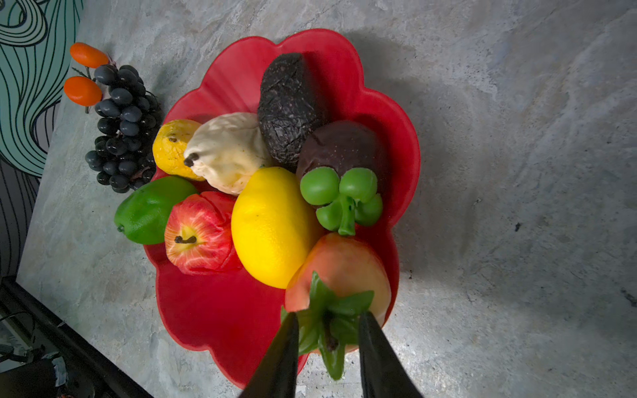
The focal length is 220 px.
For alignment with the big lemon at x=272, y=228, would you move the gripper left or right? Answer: left
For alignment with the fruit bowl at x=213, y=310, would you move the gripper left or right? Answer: left
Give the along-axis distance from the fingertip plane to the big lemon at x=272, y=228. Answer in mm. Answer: 63 millimetres
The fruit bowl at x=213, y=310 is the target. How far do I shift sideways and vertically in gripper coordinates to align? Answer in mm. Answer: left: 98 millimetres, down: 83 millimetres
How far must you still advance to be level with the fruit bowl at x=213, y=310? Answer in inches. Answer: 2.7 inches
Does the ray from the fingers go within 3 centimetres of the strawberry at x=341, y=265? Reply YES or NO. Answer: YES
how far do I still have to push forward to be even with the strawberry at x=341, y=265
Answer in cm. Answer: 1.9 centimetres
